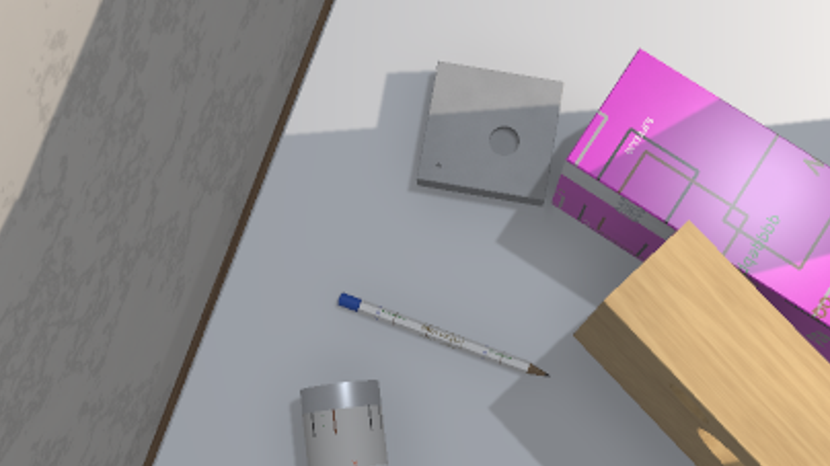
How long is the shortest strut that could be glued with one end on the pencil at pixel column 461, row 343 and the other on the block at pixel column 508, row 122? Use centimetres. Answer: 8
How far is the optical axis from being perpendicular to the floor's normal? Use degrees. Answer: 80
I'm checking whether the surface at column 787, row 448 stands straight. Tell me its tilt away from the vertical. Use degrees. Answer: 90
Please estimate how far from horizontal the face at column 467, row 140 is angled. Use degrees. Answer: 0
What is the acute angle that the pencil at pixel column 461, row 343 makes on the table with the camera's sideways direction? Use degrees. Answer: 21
